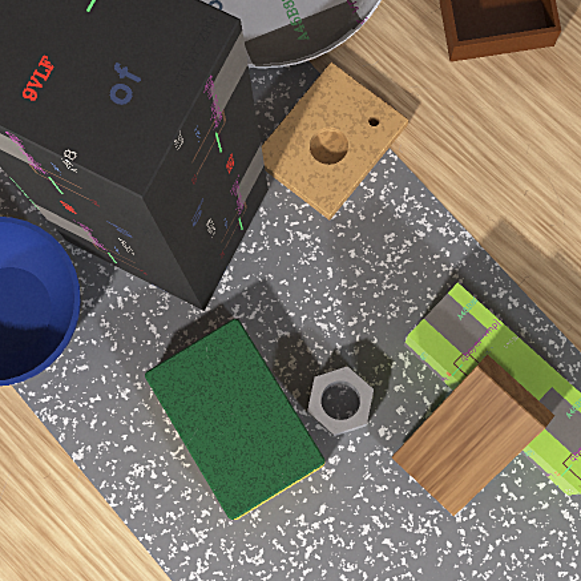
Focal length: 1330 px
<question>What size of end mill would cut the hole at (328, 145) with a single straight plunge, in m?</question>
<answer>0.022</answer>
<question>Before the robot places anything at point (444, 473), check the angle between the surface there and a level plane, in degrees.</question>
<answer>43</answer>
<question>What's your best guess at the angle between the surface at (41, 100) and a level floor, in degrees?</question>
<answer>0</answer>
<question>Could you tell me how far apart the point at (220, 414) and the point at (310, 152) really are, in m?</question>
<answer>0.155</answer>
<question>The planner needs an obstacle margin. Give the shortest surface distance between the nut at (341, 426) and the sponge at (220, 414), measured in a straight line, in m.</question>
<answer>0.006</answer>
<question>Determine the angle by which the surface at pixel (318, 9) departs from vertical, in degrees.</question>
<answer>90</answer>
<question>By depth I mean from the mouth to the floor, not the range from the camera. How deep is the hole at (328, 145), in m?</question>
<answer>0.008</answer>
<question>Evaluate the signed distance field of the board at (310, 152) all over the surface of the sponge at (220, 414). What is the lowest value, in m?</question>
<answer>0.077</answer>
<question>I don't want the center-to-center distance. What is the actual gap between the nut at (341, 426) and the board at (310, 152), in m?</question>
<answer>0.084</answer>
